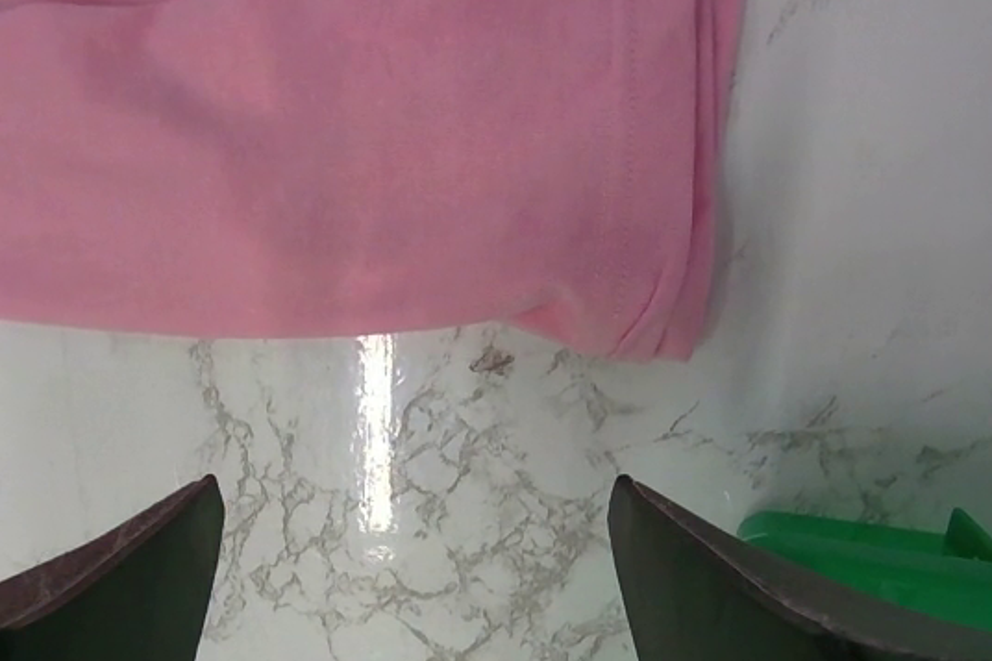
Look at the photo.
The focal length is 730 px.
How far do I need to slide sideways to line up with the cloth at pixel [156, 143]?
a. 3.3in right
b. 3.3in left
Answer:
b
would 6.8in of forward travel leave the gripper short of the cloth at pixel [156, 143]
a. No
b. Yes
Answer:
a
